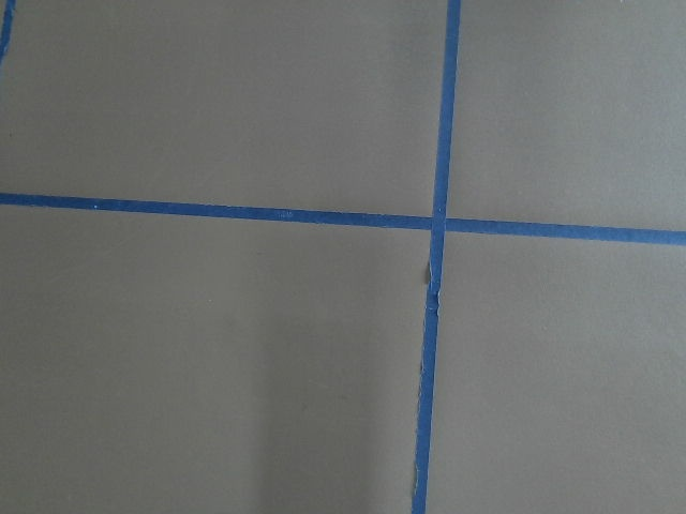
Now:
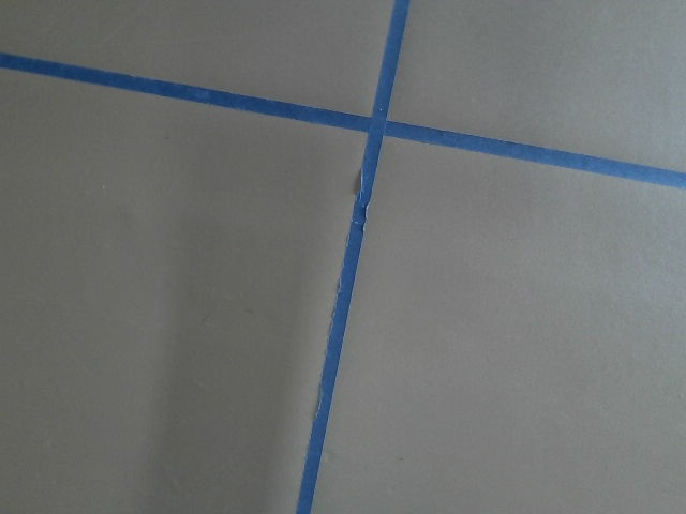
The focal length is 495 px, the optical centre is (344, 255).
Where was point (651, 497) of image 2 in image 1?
out of view
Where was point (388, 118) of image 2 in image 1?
[447, 216]
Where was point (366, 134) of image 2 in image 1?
[429, 231]
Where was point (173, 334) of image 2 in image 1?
[276, 426]
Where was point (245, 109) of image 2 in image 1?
[324, 222]
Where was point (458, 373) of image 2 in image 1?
[543, 440]
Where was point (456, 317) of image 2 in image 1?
[533, 387]
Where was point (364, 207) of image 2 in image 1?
[436, 294]
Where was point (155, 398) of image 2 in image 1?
[265, 488]
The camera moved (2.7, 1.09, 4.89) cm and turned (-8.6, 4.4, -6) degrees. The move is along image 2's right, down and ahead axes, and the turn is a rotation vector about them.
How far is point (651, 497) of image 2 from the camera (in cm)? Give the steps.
In image 1: out of view, so can't triangulate
Depth ≈ 33.8 cm
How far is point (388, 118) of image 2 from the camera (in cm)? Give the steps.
In image 1: (447, 216)
Lens distortion: small
Corrected for the turn = (447, 216) rotated by (8.6, -4.4, 6) degrees = (417, 150)
Parallax in y = 150 − 118 = 32 px
Pixels from centre = 150 − 255 = -105 px
Depth = (focal length × move down − pixels from centre × move ahead) / parallax = (495 × 1.09 − (-105) × 4.89) / 32 = (539.55 − (-513.45)) / 32 = 1053 / 32 = 32.9 cm
